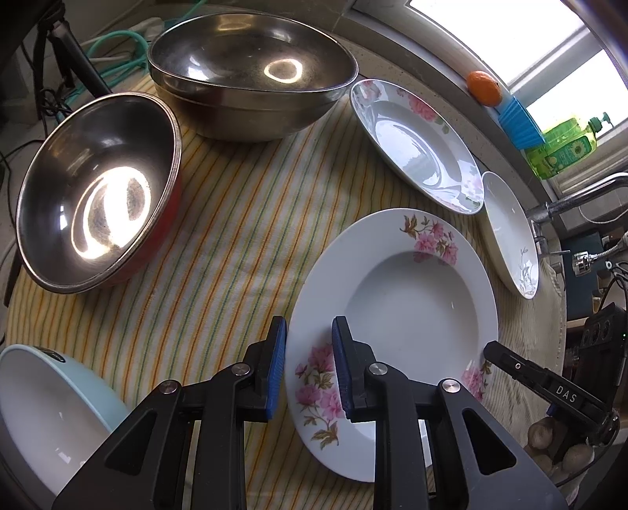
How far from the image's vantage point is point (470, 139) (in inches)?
13.32

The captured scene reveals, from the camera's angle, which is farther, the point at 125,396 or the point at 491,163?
the point at 491,163

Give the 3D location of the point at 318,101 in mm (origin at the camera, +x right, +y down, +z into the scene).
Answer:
(4, -87, 111)

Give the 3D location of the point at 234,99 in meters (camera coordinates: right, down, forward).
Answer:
(-0.036, -0.078, 0.094)

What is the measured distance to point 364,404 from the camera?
0.07 metres

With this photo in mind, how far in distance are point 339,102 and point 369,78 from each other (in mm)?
177

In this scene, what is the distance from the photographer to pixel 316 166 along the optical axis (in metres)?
0.17

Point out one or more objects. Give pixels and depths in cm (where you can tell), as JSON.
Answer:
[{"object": "speckled stone sill", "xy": [451, 98], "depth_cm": 29.2}, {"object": "striped cloth", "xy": [220, 235], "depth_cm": 14.1}, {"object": "pale blue bowl", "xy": [42, 411]}]

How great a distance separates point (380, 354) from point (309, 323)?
6.4cm

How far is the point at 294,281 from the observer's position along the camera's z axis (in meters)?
0.15

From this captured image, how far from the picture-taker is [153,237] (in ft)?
0.29

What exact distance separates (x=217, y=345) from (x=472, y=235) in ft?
0.88

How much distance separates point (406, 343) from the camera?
0.523 feet

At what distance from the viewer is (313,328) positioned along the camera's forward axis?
0.12 m

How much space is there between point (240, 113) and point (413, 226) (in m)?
0.13

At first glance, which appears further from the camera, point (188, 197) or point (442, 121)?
point (442, 121)

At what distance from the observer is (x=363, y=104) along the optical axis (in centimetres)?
19.3

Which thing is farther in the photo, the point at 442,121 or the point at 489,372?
the point at 442,121
